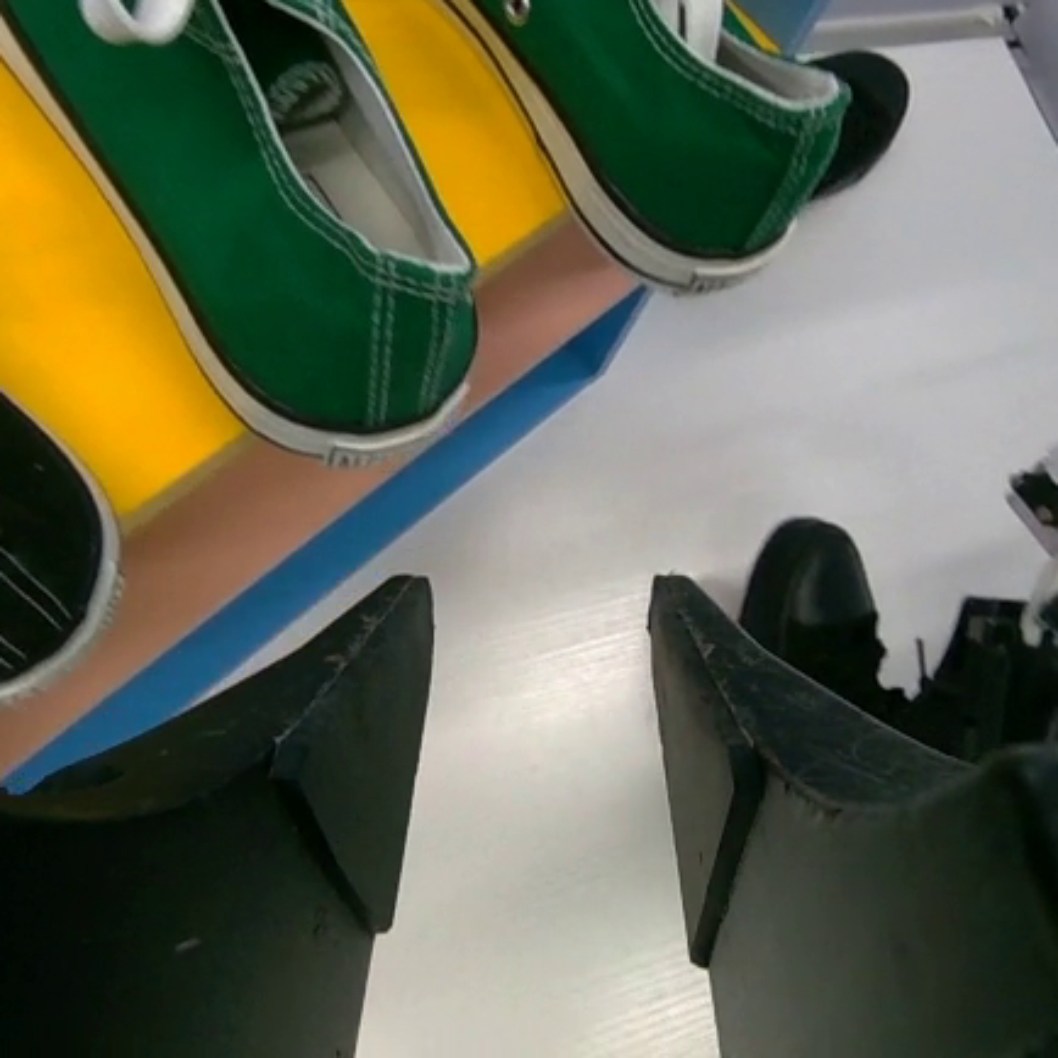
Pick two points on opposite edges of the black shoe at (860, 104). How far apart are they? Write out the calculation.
Actual size ≈ 8.6 cm
Edge pixels: (860, 52), (862, 176)
Size in pixels = √((862 - 860)² + (176 - 52)²) = 124 px
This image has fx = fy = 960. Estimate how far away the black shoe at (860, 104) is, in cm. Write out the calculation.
Depth = focal length · actual size / size in pixels = 960 · 8.6 / 124 = 66.6 cm
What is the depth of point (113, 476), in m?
0.227
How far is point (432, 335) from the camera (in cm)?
20.1
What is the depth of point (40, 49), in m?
0.230
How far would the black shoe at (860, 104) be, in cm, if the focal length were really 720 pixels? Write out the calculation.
Depth = focal length · actual size / size in pixels = 720 · 8.6 / 124 = 49.9 cm
